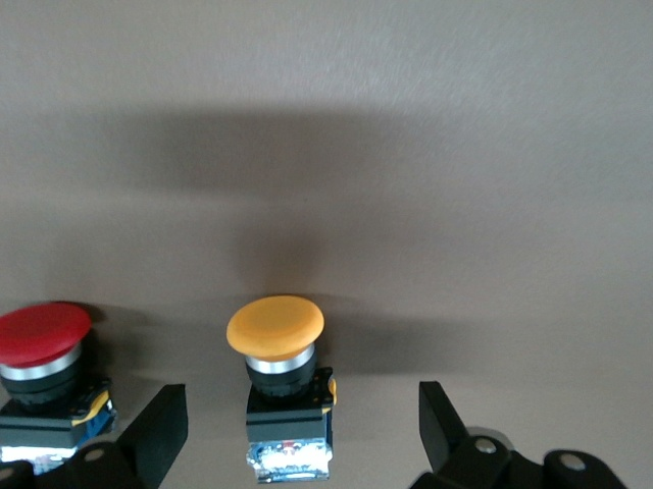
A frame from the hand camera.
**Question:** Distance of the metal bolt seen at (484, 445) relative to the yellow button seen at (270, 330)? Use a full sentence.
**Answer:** The yellow button seen at (270, 330) and the metal bolt seen at (484, 445) sit about 3.4 inches from each other.

